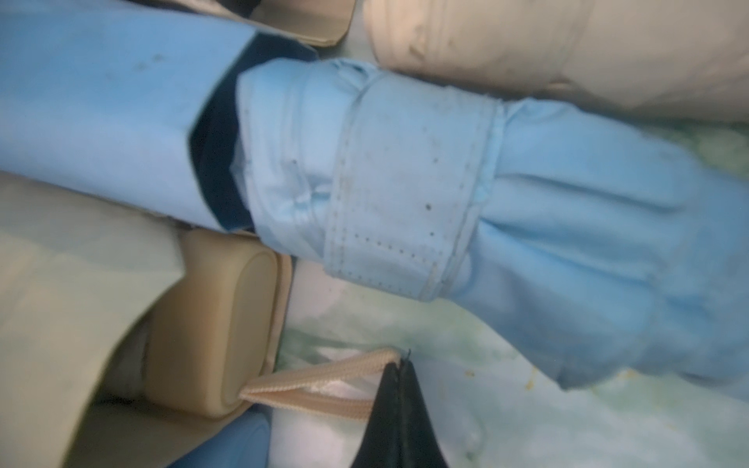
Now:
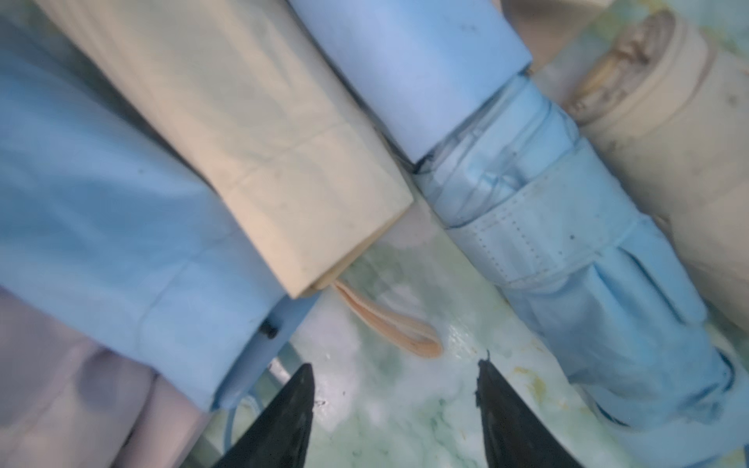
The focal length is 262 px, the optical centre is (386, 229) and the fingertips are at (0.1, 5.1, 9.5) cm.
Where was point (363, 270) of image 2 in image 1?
[299, 360]
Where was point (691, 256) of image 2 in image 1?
[639, 99]
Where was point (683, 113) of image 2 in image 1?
out of view
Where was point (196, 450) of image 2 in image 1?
out of view
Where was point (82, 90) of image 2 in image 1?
out of view
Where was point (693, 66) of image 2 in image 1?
out of view
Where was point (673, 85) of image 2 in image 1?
out of view
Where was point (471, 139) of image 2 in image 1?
[250, 177]
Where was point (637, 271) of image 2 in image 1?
[547, 188]
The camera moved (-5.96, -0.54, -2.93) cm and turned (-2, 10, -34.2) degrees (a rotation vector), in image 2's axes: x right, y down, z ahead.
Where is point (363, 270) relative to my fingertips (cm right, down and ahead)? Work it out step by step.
Match in image 1: (299, 360)
Lens distortion: small
With the camera's turn undone = (299, 360) rotated by (2, -10, 34.2) degrees = (185, 271)
Parallax in x = 185 - 363 = -178 px
Pixels from centre = 185 - 386 = -201 px
Depth = (focal length * move right - pixels from centre * move ahead) / parallax = (262 * (-5.96) - (-201) * (-2.93)) / (-178) = (-1561.52 - 588.93) / (-178) = -2150.45 / (-178) = 12.1 cm
Right of the camera = (x - centre x) * depth / focal length = (363 - 386) * 12.1 / 262 = -1.1 cm
Down from the camera = (y - centre y) * depth / focal length = (270 - 229) * 12.1 / 262 = 1.9 cm
From the fingertips = (right, down, depth) - fingertips = (-1.1, 1.9, 12.1) - (0.1, 5.1, 9.5) = (-1.2, -3.2, 2.6) cm
Between the fingers? no
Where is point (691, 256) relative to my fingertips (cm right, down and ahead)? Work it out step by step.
Match in image 1: (639, 99)
Lens distortion: small
With the camera's turn undone = (639, 99) rotated by (2, -10, 34.2) degrees = (591, 239)
Parallax in x = 591 - 691 = -100 px
Pixels from centre = 591 - 386 = 205 px
Depth = (focal length * move right - pixels from centre * move ahead) / parallax = (262 * (-5.96) - 205 * (-2.93)) / (-100) = (-1561.52 - (-600.65)) / (-100) = -960.87 / (-100) = 9.6 cm
Right of the camera = (x - centre x) * depth / focal length = (691 - 386) * 9.6 / 262 = 11.2 cm
Down from the camera = (y - centre y) * depth / focal length = (256 - 229) * 9.6 / 262 = 1.0 cm
From the fingertips = (right, down, depth) - fingertips = (11.2, 1.0, 9.6) - (0.1, 5.1, 9.5) = (11.1, -4.1, 0.1) cm
Between the fingers? no
